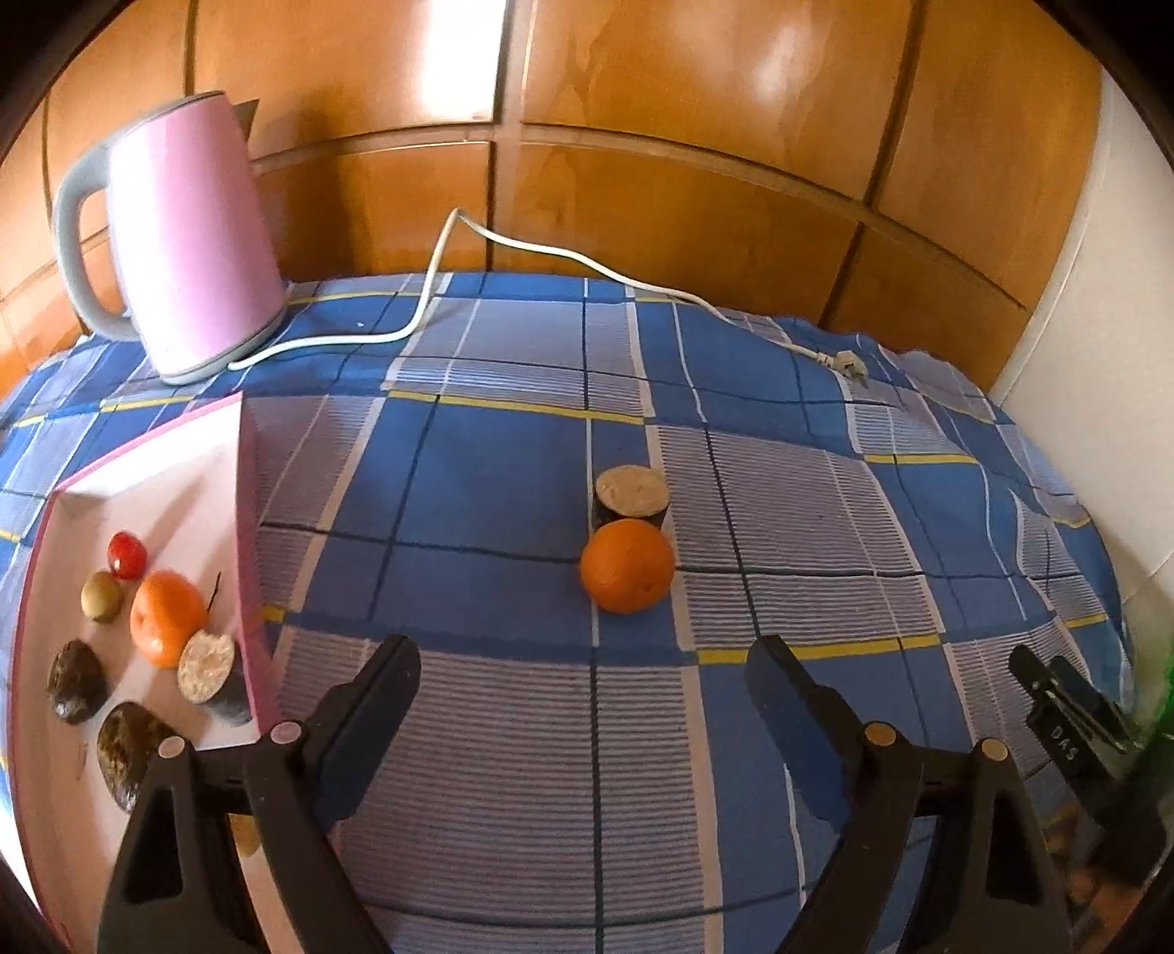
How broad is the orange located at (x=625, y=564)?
3.9cm
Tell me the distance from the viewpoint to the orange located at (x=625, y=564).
17.5cm
